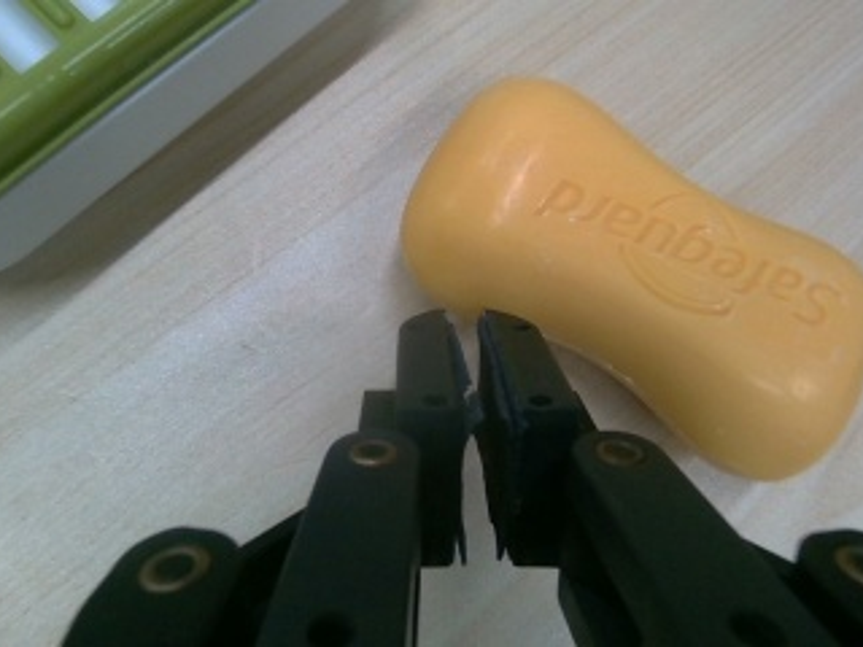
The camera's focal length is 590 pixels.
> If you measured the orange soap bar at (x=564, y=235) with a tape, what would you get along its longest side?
8.7 cm.
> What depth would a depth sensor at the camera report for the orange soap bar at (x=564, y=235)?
10.2 cm.
